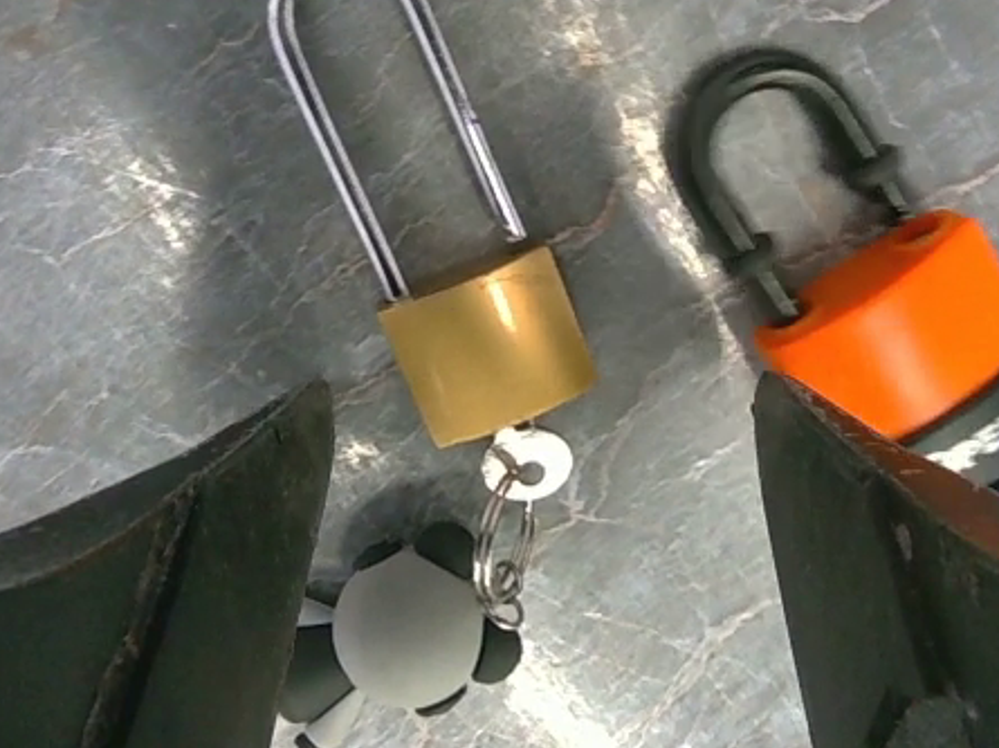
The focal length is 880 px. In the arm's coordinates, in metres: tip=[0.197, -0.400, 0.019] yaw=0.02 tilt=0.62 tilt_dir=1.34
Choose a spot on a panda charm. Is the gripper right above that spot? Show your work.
Panda charm: at (407, 636)
Spot straight below the gripper: (542, 402)
Offset right in the image ≈ -0.025 m
Offset up in the image ≈ -0.037 m
Image right, in the arm's axes = (cos(yaw), sin(yaw)) = (cos(0.02), sin(0.02)) = (1.000, 0.020)
Image up, in the arm's axes = (-sin(yaw), cos(yaw)) = (-0.020, 1.000)
Move = offset right * image right + offset up * image up = -0.025 * (1.000, 0.020) + (-0.037) * (-0.020, 1.000) = (-0.024, -0.037) m
Target = tip + move = (0.197, -0.400) + (-0.024, -0.037) = (0.173, -0.437) m
Length of the move = sqrt((-0.024)^2 + (-0.037)^2) = 0.044 m
Lined up (within 0.02 m)? 0.044 >= 0.02, so no
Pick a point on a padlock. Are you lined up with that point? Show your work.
Padlock: at (490, 351)
Spot straight below the gripper: (542, 402)
Offset right in the image ≈ -0.009 m
Offset up in the image ≈ 0.011 m
Image right, in the arm's axes = (cos(yaw), sin(yaw)) = (cos(0.02), sin(0.02)) = (1.000, 0.020)
Image up, in the arm's axes = (-sin(yaw), cos(yaw)) = (-0.020, 1.000)
Move = offset right * image right + offset up * image up = -0.009 * (1.000, 0.020) + 0.011 * (-0.020, 1.000) = (-0.009, 0.011) m
Target = tip + move = (0.197, -0.400) + (-0.009, 0.011) = (0.188, -0.389) m
Length of the move = sqrt((-0.009)^2 + 0.011^2) = 0.014 m
Lined up (within 0.02 m)? 0.014 < 0.02, so yes
